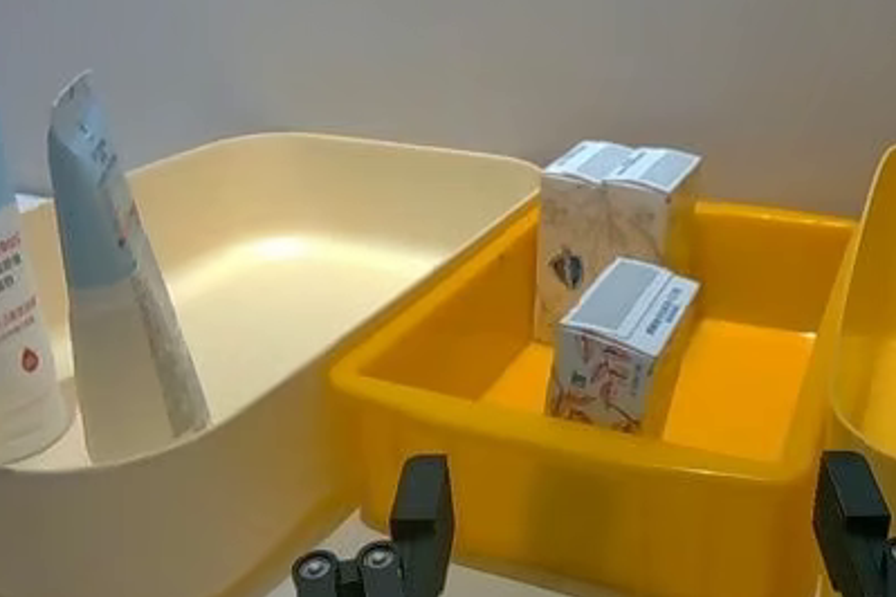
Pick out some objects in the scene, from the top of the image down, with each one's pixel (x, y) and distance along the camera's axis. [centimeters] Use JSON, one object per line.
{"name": "small white box", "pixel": [652, 196], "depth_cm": 42.2}
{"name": "small white box", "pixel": [573, 239], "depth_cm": 45.2}
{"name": "small white box", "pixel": [618, 353], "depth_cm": 28.8}
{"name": "blue white tube", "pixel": [135, 375], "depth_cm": 32.9}

